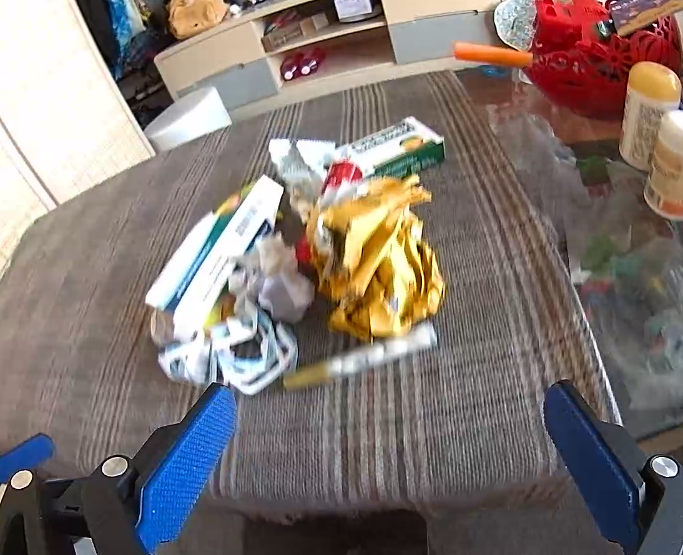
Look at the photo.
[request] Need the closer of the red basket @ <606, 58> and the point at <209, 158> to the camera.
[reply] red basket @ <606, 58>
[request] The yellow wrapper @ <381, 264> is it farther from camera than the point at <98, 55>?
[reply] No.
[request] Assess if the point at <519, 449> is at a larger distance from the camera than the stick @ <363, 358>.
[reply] No.
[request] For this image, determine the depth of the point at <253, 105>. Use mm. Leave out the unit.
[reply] 1547
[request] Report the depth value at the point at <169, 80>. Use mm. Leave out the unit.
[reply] 1436
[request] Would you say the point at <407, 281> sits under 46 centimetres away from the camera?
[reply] Yes.
